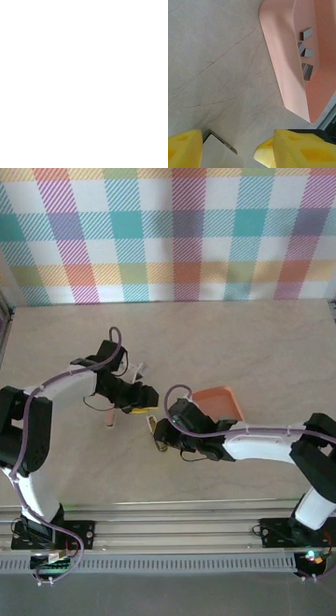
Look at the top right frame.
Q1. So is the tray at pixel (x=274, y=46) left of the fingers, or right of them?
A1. right

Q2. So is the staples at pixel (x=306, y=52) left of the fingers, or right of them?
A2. right

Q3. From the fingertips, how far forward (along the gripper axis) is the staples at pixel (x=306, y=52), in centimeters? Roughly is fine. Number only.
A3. 18

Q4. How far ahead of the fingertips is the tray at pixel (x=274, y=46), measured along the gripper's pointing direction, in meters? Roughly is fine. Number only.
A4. 0.12

